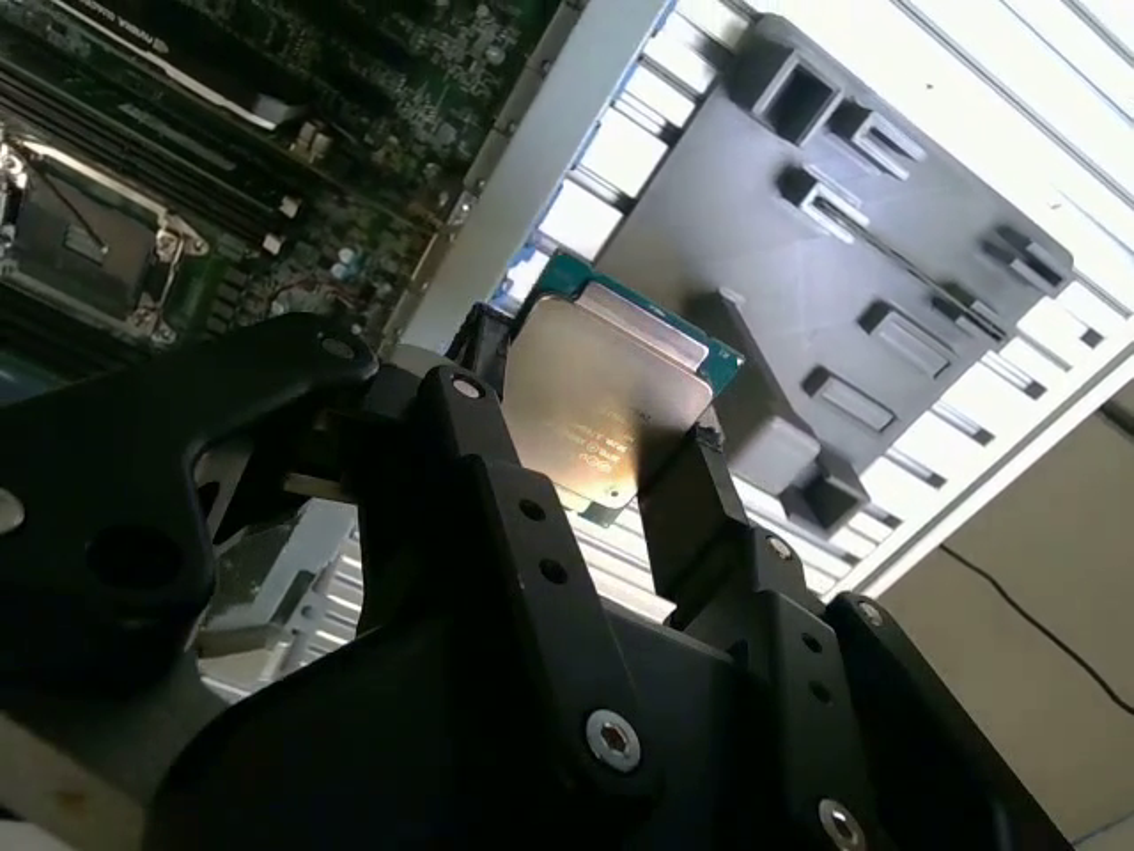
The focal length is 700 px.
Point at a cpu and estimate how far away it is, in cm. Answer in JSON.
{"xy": [605, 408], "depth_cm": 14.3}
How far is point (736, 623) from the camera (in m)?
0.101
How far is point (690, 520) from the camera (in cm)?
13.5
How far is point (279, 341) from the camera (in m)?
0.100
